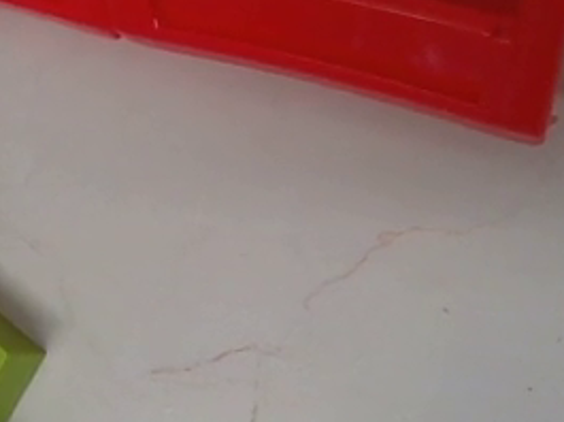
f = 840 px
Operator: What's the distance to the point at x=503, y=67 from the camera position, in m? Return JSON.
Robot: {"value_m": 0.184}
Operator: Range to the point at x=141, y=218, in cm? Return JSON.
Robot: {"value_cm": 26.1}
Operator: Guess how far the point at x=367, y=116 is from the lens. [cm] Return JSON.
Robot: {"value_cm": 23.9}
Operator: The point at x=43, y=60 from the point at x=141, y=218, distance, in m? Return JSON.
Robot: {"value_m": 0.069}
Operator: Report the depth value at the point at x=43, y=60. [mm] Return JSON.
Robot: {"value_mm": 285}
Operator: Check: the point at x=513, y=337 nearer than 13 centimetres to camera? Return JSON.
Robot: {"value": false}
